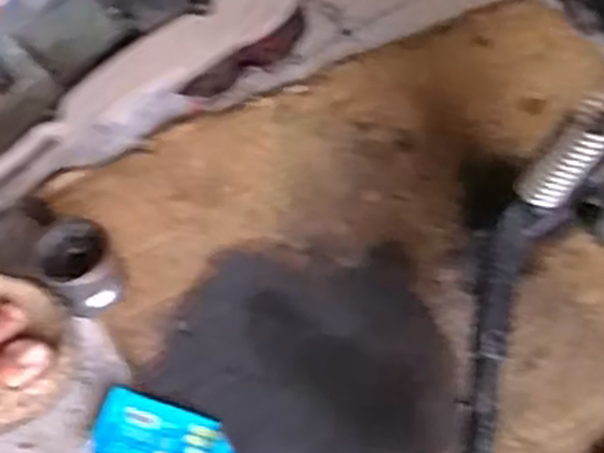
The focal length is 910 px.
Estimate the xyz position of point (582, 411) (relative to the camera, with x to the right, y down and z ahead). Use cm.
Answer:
(18.2, 12.0, 57.4)

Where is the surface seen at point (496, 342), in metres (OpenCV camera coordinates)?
(0.118, 0.070, 0.543)

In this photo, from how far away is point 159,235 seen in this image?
26.32 inches

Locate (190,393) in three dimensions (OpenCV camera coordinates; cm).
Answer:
(-7.1, 10.6, 58.8)

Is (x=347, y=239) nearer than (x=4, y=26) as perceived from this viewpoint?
Yes

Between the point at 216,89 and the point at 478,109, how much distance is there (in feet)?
0.706

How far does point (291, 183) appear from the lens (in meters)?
0.693

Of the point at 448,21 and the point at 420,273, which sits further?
the point at 448,21

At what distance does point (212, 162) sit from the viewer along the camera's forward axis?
27.77 inches

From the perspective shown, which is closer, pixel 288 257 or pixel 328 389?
pixel 328 389

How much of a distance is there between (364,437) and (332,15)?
1.339ft

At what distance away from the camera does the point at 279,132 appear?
0.722 meters

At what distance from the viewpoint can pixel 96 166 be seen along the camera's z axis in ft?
2.348

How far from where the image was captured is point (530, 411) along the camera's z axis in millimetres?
574

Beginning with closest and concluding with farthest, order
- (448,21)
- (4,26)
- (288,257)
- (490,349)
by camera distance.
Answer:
(490,349)
(288,257)
(4,26)
(448,21)

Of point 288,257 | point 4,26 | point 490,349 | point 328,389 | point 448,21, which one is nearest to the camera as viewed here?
point 490,349

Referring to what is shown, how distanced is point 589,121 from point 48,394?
366 mm

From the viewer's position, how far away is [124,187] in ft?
2.279

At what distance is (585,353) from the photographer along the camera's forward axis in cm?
60.2

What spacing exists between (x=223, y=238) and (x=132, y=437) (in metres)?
0.160

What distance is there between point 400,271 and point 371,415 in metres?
0.111

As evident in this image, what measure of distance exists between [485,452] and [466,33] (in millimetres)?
414

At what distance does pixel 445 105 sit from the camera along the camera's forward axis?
741mm
